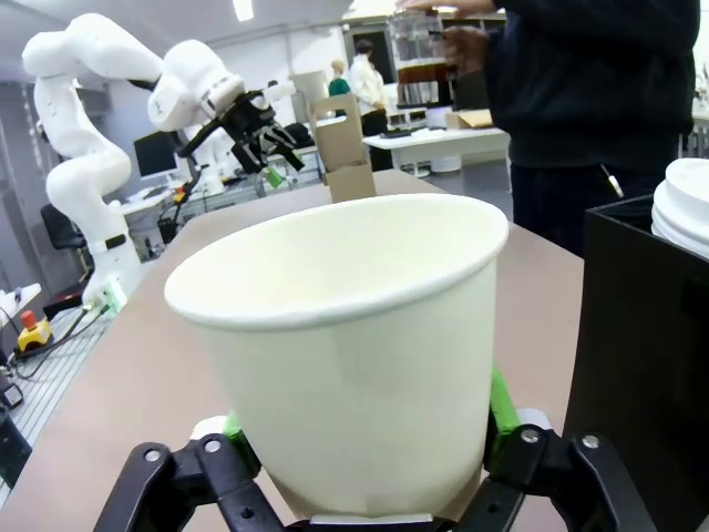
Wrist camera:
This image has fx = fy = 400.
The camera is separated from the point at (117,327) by 49 cm.
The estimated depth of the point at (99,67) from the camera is 66 cm.
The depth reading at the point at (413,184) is 90 cm.
